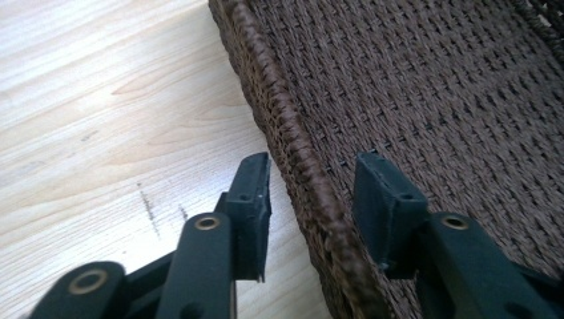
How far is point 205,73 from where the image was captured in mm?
237

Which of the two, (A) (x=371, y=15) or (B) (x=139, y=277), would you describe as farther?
(A) (x=371, y=15)

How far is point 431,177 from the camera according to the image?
20.2 cm

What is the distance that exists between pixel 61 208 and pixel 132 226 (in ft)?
0.17

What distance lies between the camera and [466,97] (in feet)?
0.73

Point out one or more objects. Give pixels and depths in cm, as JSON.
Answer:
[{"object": "light wooden tabletop", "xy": [100, 100], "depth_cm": 22.8}]

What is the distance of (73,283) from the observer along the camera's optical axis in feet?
0.18

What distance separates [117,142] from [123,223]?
0.06 m

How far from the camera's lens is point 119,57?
241 mm

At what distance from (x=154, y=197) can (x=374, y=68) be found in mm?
193

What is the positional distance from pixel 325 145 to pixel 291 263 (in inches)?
3.29

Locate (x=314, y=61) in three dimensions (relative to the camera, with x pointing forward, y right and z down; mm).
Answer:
(229, 26, -78)

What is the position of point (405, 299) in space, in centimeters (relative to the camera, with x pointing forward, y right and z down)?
(17.9, 7.7, 8.7)

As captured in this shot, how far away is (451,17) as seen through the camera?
0.25 meters

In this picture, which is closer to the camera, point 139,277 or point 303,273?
point 139,277

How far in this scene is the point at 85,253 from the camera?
0.19 meters

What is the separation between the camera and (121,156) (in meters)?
0.21

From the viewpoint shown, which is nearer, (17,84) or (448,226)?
(448,226)
